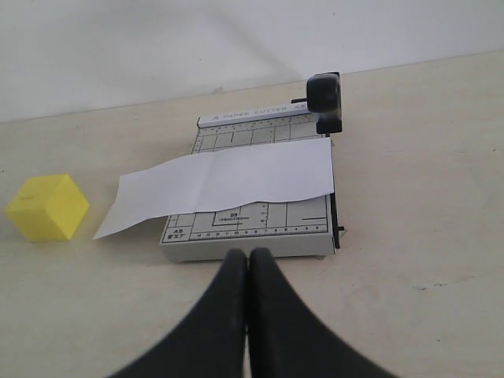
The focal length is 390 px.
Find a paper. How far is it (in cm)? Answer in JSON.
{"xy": [291, 171], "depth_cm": 43.6}
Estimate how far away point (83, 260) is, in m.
0.466
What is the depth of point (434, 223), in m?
0.391
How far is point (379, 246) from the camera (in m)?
0.386
